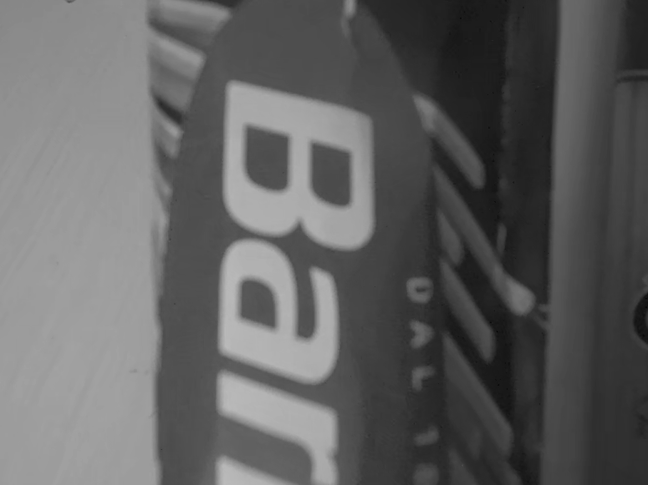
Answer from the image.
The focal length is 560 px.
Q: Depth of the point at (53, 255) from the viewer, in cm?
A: Its depth is about 17.9 centimeters.
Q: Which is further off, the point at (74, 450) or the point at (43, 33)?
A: That's the point at (43, 33).
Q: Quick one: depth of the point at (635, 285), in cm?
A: It's roughly 11.4 centimeters from the lens.
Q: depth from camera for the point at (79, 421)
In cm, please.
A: It's 15.1 centimeters away.
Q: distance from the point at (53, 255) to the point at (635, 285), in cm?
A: I get 16.2 centimeters.
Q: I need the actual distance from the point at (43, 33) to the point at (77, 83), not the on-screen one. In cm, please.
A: Best guess: 3.9 centimeters.
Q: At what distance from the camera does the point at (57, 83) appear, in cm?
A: Its depth is about 21.9 centimeters.
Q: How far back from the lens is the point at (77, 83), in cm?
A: Close to 21.7 centimeters.
